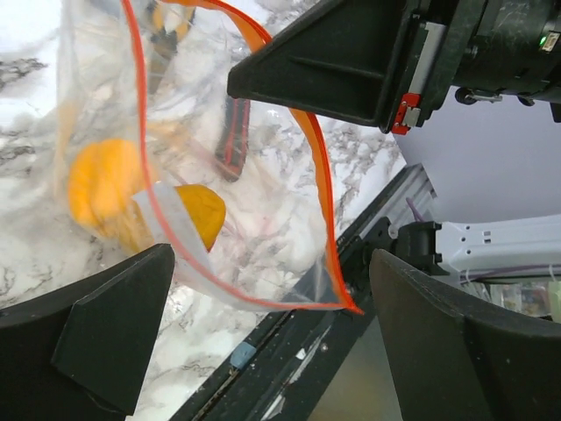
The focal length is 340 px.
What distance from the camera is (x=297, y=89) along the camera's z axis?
17.6 centimetres

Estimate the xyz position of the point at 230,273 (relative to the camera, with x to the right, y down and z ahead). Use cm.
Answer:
(-6.7, 7.4, 43.8)

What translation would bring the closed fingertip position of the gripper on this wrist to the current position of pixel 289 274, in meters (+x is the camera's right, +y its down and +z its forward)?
(0.016, 0.069, 0.349)

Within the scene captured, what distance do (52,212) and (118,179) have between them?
0.10 metres

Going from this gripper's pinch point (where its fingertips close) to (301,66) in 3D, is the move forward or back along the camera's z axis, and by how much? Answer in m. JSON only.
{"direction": "forward", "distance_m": 0.021}

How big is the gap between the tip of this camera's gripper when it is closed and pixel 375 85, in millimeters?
99

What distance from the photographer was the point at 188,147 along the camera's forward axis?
1.413 feet

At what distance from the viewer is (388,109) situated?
6.43 inches

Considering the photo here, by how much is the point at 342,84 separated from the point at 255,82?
0.04 meters

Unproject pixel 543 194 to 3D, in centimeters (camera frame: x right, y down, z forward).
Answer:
(51.5, -4.0, 67.0)

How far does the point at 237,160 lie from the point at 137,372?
1.256 ft

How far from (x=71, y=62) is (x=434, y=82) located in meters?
0.37

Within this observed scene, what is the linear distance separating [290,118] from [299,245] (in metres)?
0.20

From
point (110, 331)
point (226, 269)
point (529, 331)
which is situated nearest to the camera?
point (529, 331)

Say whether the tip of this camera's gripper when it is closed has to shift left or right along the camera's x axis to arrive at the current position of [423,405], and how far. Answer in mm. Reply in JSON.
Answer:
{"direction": "right", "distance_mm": 44}

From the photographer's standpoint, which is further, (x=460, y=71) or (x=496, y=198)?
(x=496, y=198)

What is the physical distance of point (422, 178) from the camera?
79.2 cm

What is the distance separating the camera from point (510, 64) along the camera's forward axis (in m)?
0.16

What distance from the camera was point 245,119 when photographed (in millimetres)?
497

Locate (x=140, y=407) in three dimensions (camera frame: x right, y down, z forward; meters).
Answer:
(-0.145, 0.196, 0.345)

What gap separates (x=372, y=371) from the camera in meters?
0.57

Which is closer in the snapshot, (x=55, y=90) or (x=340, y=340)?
(x=55, y=90)

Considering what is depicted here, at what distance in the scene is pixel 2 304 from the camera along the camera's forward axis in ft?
0.96

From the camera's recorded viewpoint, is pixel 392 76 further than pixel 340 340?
No

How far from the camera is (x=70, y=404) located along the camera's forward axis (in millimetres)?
80

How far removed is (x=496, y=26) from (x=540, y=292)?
38.63 inches

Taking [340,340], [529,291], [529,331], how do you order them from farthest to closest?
1. [529,291]
2. [340,340]
3. [529,331]
